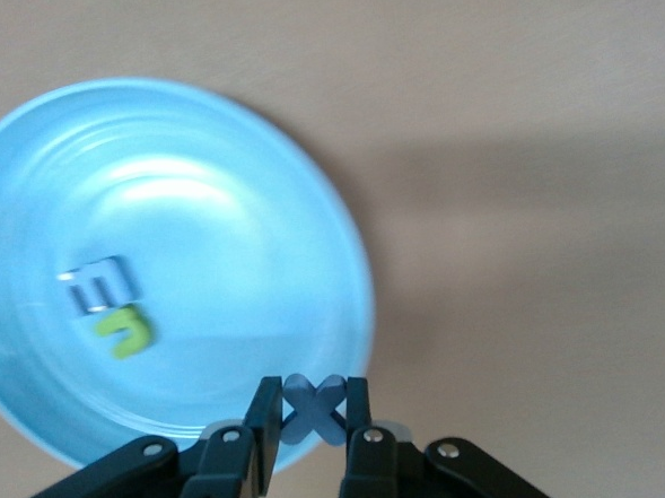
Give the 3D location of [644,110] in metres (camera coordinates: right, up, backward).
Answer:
(0.135, 0.060, -0.186)

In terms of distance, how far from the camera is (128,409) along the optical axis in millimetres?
236

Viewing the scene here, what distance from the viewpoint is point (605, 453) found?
226mm

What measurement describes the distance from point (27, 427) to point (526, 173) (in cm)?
27.2

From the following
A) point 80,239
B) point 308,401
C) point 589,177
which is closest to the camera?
point 308,401

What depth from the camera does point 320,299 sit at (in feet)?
0.694

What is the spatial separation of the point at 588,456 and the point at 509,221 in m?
0.137

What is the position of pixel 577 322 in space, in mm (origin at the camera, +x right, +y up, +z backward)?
(120, -36, -211)

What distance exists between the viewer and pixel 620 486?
0.230 meters

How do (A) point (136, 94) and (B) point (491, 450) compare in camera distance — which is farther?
(B) point (491, 450)

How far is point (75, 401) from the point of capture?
0.770ft

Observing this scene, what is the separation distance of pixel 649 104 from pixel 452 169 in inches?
3.44

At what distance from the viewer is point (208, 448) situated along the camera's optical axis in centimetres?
11.2

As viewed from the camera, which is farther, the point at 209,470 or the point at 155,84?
the point at 155,84

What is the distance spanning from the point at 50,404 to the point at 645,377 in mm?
306

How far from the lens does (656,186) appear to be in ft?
0.633

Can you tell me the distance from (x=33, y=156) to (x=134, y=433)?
15.0 cm

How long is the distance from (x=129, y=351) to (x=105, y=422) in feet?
0.157

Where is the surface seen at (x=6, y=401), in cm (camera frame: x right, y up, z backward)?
(-16.3, -7.6, -21.8)

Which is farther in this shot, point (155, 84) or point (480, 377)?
point (480, 377)

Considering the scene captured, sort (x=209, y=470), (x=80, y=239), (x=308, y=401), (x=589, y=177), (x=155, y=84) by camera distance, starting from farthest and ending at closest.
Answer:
(x=80, y=239)
(x=589, y=177)
(x=155, y=84)
(x=308, y=401)
(x=209, y=470)

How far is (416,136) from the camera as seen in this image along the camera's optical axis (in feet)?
0.644

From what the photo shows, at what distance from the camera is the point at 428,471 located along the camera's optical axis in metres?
0.107
